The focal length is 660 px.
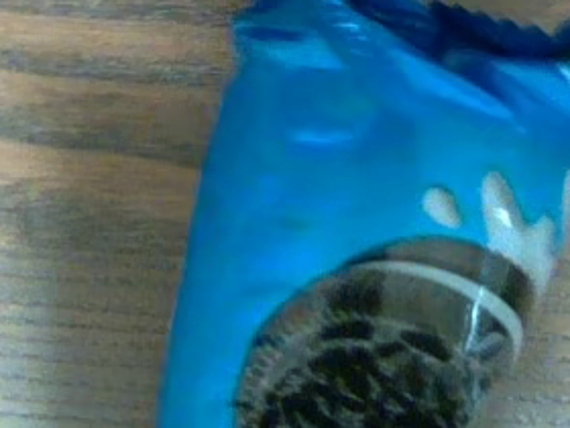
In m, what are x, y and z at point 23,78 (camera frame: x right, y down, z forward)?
(-0.041, -0.021, 0.105)

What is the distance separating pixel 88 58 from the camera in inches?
4.12

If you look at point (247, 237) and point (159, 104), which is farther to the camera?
point (159, 104)

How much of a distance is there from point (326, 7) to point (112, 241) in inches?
2.10

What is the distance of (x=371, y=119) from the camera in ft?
0.229

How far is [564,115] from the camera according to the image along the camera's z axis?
0.071m

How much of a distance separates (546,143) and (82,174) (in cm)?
7.0

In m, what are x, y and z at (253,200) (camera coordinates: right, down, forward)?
(-0.003, -0.001, 0.071)

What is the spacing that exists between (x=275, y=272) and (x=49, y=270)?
0.053m

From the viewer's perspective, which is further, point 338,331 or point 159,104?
point 159,104

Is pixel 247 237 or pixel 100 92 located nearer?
pixel 247 237

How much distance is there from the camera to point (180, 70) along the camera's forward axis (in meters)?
0.104

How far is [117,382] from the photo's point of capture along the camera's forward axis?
0.352 ft

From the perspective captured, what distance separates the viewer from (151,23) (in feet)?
0.341

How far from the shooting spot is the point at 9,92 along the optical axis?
10.5 cm

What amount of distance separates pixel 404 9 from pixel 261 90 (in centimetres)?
1.8

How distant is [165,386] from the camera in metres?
0.074

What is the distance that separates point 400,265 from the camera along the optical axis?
6.8 centimetres

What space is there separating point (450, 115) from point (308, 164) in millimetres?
16

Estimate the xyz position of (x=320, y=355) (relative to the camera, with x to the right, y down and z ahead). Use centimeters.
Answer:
(0.4, 1.5, 6.8)
